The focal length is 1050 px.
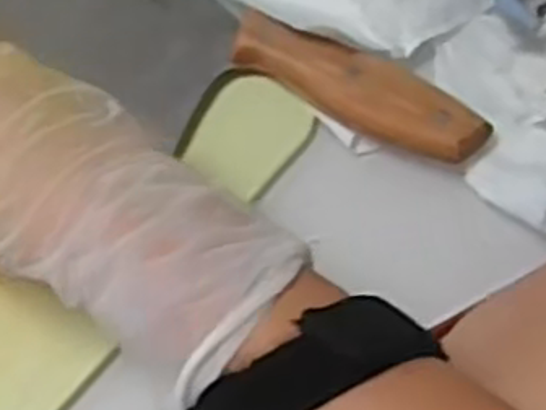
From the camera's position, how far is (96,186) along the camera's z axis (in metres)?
0.326

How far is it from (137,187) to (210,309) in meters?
0.050

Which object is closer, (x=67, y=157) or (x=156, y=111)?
(x=67, y=157)

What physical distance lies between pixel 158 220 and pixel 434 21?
0.696 ft

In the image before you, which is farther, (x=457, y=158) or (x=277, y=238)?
(x=457, y=158)

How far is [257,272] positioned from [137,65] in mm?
186

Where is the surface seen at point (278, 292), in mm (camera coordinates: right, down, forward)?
(1, 25, 306)

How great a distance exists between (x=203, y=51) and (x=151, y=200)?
6.34 inches

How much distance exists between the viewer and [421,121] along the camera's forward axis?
444mm

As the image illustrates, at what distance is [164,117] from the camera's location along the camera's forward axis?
17.86 inches

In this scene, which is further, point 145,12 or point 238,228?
point 145,12

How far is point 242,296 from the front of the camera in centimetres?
30.1

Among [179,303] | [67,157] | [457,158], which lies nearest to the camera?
[179,303]

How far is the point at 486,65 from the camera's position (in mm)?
477

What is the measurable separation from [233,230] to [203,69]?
159 millimetres

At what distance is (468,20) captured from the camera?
486 millimetres

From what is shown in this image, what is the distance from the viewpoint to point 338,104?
0.453 metres

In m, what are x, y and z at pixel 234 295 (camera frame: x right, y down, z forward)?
(-0.011, 0.026, 0.302)

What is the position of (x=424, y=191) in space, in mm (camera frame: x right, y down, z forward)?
(65, -6, 461)

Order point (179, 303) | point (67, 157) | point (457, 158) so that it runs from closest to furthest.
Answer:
point (179, 303) < point (67, 157) < point (457, 158)

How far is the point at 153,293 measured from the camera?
1.011 ft

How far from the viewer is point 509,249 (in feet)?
1.484

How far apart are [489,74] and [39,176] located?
0.750ft
